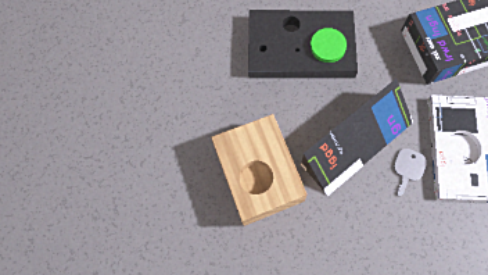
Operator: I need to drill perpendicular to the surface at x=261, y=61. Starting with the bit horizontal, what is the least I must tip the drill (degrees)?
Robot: 90 deg
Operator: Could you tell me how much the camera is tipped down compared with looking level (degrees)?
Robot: 73 deg
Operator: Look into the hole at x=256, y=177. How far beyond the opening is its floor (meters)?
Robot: 0.014 m
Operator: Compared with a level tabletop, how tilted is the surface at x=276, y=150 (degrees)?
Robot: 0 deg
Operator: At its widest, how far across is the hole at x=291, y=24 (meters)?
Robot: 0.018 m
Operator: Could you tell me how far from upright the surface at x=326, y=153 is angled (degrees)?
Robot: 43 deg
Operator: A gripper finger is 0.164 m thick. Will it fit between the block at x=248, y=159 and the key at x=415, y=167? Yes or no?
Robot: no
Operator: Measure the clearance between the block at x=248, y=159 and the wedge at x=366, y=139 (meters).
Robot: 0.010 m
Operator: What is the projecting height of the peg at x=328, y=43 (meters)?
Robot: 0.007 m
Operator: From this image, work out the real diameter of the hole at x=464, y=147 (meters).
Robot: 0.032 m
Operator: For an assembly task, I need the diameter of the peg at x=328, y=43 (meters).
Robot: 0.033 m
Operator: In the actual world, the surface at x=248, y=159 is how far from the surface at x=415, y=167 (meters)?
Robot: 0.151 m
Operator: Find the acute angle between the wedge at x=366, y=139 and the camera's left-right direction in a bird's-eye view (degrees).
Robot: 38 deg
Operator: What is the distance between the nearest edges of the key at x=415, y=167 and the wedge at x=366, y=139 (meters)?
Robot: 0.012 m
